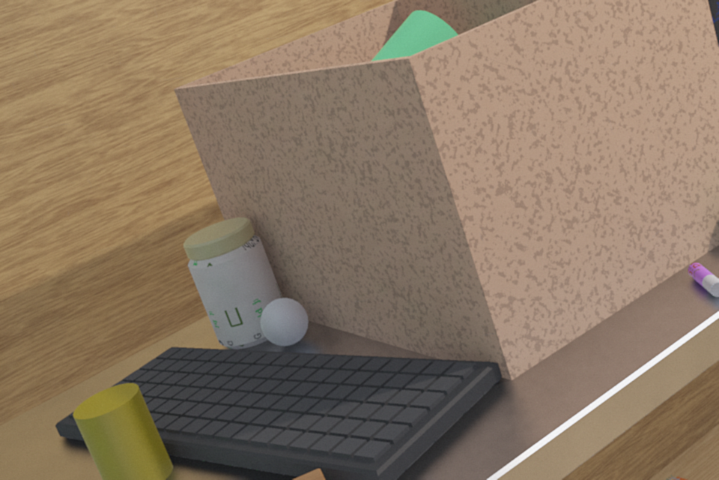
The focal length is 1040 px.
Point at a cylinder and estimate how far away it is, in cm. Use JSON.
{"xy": [123, 435], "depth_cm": 69.2}
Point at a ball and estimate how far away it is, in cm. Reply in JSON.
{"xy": [284, 322], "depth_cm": 85.3}
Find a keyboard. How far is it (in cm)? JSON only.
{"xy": [304, 408], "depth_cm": 70.5}
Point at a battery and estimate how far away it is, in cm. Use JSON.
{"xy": [704, 278], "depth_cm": 70.7}
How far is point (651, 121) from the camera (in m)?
0.730
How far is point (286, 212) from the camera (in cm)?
85.8
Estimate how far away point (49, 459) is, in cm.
81.5
